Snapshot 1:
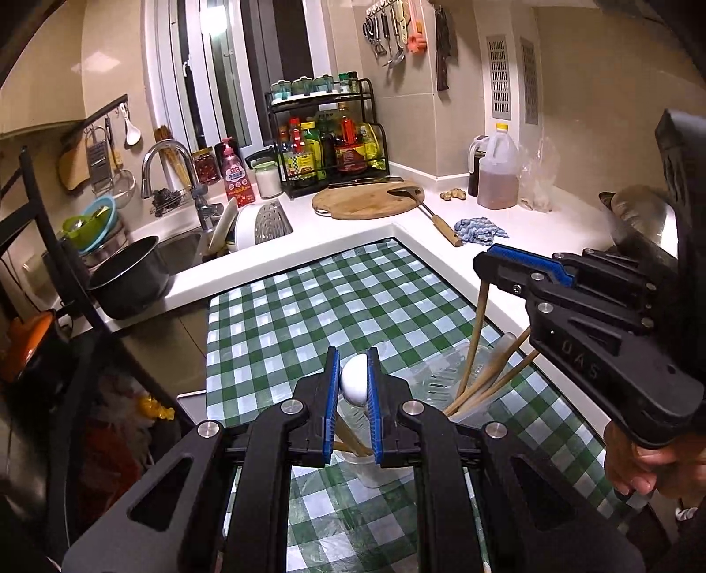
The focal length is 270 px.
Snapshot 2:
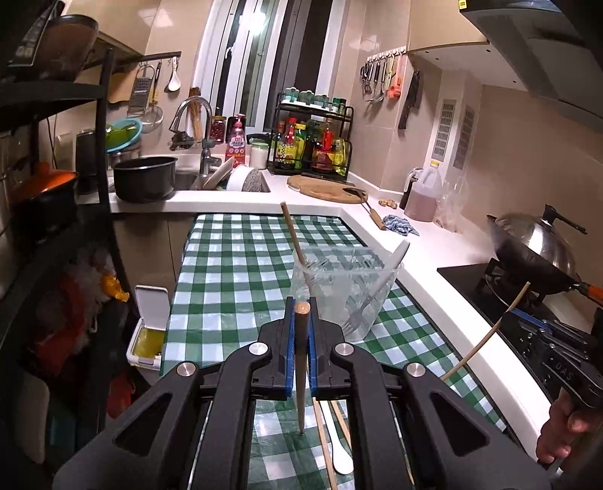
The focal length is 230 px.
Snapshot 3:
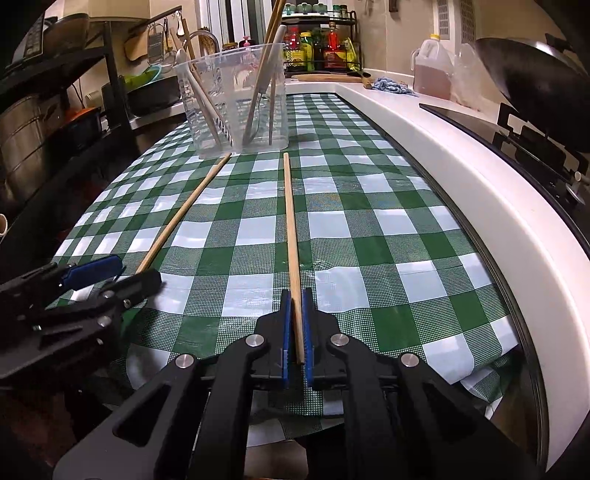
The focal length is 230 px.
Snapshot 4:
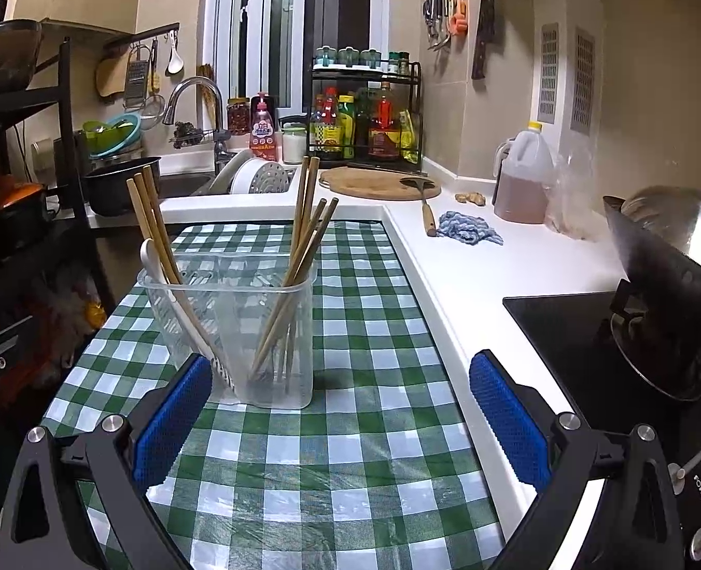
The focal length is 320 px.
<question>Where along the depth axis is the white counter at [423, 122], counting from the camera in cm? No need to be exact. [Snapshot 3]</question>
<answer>23cm</answer>
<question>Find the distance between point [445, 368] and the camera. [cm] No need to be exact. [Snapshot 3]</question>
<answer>9cm</answer>
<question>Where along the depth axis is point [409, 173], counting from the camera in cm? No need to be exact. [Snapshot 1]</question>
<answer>87cm</answer>
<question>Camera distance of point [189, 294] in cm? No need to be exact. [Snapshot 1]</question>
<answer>55cm</answer>
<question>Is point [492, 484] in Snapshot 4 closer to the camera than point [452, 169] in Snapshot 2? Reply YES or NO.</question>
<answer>YES</answer>
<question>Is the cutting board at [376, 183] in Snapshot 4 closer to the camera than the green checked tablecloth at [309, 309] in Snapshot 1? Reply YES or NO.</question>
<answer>NO</answer>
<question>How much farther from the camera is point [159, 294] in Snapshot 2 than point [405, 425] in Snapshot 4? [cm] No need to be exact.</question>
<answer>44cm</answer>
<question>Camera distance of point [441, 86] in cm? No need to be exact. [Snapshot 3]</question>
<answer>51cm</answer>
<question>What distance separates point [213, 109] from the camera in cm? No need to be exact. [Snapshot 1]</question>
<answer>84cm</answer>
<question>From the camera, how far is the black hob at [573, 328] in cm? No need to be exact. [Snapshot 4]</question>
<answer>34cm</answer>
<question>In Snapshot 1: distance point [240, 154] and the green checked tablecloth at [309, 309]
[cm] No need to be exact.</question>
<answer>87cm</answer>
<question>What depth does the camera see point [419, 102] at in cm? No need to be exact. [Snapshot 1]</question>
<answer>67cm</answer>
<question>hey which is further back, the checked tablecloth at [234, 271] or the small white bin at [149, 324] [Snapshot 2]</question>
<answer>the small white bin</answer>
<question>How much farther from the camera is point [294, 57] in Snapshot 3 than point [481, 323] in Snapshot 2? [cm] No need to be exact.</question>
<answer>48cm</answer>
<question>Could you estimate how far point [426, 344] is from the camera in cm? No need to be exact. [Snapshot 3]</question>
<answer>10cm</answer>
